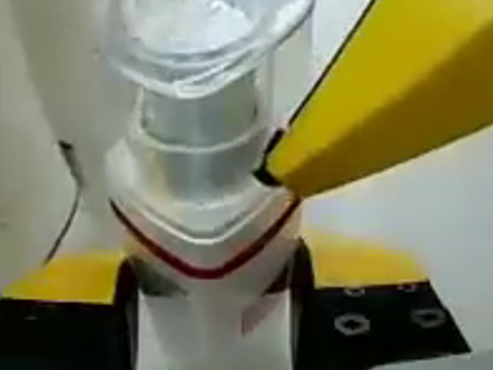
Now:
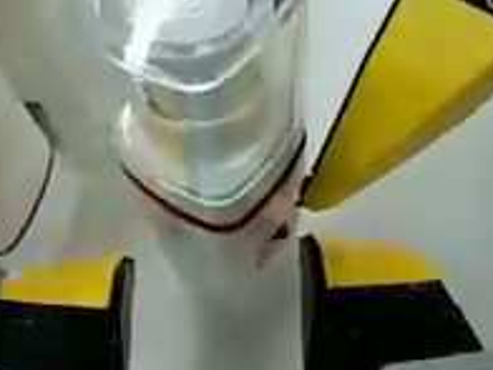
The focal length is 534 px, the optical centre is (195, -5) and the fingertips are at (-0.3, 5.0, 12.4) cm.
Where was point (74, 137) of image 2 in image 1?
[92, 178]
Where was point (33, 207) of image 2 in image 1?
[53, 247]
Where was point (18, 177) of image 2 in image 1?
[44, 215]
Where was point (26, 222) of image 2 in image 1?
[45, 260]
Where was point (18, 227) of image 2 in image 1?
[37, 265]
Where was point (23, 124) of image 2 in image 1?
[56, 165]
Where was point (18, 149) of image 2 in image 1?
[48, 189]
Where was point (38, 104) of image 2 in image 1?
[70, 145]
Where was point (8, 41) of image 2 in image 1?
[54, 79]
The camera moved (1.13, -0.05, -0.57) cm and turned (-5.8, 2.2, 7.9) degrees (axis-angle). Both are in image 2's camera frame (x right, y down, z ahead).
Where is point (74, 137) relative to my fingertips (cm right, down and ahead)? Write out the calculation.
In image 1: (92, 178)
Lens distortion: too large to triangulate
Estimated depth ~ 17.3 cm
Right of the camera ~ -4.1 cm
Down from the camera ~ 4.8 cm
From the fingertips = (right, down, depth) - fingertips = (-4.1, 4.8, 17.3) - (-0.3, 5.0, 12.4) = (-3.8, -0.2, 4.9) cm
Is that point where the fingertips would close? no
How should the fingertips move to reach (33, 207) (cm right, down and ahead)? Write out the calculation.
In image 1: (53, 247)
Lens distortion: too large to triangulate
Estimated depth ~ 13.9 cm
Right of the camera ~ -4.6 cm
Down from the camera ~ 6.1 cm
From the fingertips = (right, down, depth) - fingertips = (-4.6, 6.1, 13.9) - (-0.3, 5.0, 12.4) = (-4.3, 1.1, 1.5) cm
Is that point where the fingertips would close? maybe
